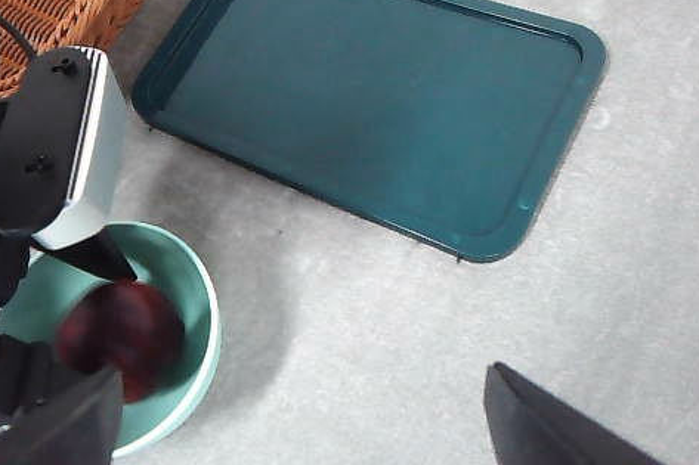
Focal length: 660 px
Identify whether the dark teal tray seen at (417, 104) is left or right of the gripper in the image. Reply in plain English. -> The dark teal tray? right.
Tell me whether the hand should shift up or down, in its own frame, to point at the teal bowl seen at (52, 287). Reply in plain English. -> The gripper should go down.
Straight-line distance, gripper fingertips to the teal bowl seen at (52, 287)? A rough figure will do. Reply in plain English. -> About 11in.
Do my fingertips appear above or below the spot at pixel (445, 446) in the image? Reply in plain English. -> In the image, the fingertips are above the spot at pixel (445, 446).
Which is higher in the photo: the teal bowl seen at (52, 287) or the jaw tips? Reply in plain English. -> The teal bowl seen at (52, 287) is higher in the photo.
